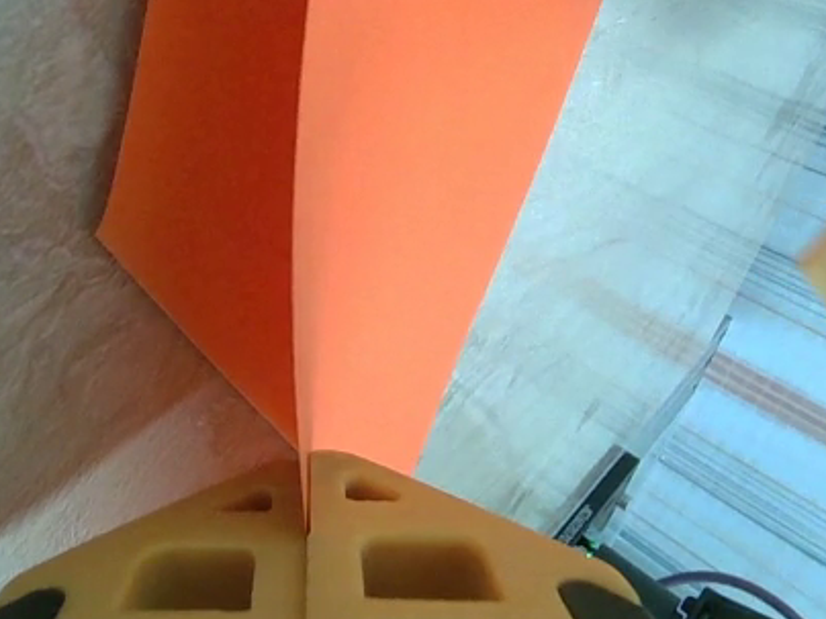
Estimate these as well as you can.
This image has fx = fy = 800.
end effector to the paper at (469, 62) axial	4.4 cm
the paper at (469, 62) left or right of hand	right
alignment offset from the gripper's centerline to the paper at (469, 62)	right by 2.4 cm, up by 3.9 cm
